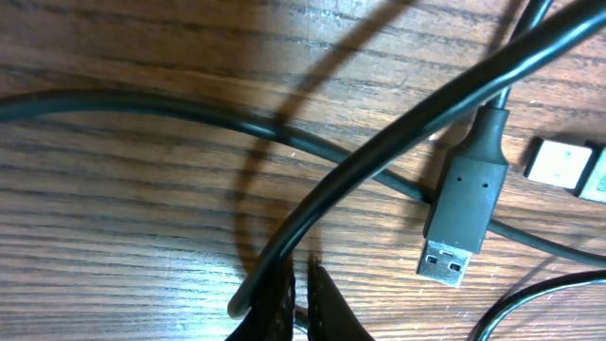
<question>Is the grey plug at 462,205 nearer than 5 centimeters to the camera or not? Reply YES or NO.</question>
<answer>NO.</answer>
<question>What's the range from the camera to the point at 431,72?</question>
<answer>7.2 centimeters.</answer>
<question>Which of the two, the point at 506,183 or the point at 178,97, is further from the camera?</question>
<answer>The point at 506,183.</answer>
